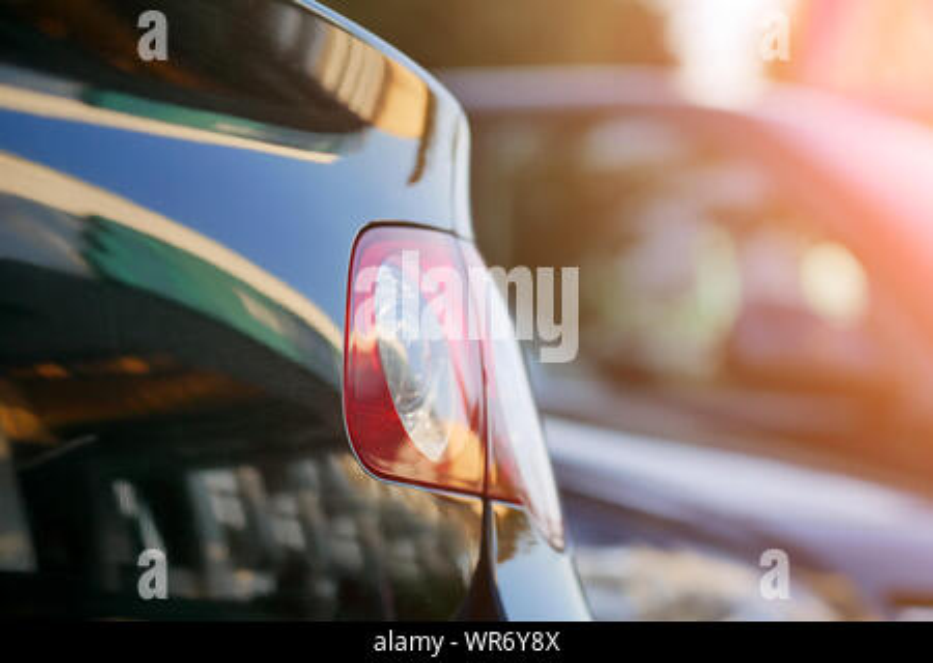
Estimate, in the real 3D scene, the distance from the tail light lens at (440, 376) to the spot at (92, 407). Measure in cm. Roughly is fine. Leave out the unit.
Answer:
28
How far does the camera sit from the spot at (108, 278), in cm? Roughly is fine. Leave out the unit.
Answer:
129
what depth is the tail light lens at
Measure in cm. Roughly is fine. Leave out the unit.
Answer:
146
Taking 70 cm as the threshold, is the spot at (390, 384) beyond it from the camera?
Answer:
Yes
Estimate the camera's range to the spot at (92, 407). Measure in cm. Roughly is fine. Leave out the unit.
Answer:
127
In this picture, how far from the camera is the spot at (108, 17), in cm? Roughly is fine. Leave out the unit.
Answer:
136
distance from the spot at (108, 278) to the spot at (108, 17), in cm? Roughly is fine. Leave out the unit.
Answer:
19
